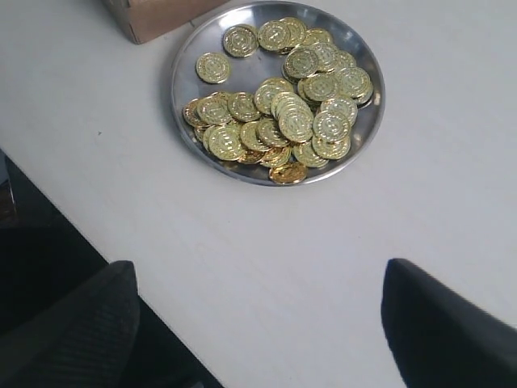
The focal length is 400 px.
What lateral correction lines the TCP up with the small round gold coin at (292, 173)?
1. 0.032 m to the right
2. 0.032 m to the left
1.

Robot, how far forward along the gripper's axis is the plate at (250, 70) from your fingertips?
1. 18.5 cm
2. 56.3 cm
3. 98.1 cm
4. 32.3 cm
4.

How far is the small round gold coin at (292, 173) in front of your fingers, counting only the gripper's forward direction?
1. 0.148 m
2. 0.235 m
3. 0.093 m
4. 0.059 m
2.

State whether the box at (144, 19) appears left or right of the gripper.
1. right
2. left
2.

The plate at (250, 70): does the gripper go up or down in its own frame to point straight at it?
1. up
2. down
1.

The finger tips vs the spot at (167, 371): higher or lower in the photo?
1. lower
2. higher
2.

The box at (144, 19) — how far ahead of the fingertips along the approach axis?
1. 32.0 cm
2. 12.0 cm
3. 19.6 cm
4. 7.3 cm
1.

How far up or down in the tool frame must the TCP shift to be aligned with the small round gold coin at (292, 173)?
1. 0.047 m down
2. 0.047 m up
1.

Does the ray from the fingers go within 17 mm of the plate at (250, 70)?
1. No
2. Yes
1.

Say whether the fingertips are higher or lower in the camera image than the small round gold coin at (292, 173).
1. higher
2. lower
2.

